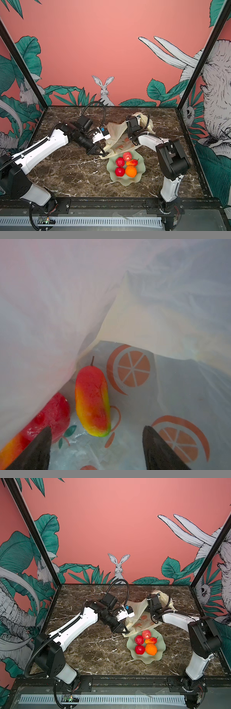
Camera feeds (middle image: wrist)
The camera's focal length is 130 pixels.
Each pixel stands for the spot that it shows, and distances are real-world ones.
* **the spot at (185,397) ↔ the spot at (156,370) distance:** 48mm.
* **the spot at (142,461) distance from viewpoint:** 163mm.
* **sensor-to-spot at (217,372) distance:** 202mm.
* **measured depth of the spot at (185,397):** 191mm.
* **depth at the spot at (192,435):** 174mm.
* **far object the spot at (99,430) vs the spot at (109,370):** The spot at (109,370).
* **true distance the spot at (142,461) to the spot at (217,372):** 151mm.
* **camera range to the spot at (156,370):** 207mm.
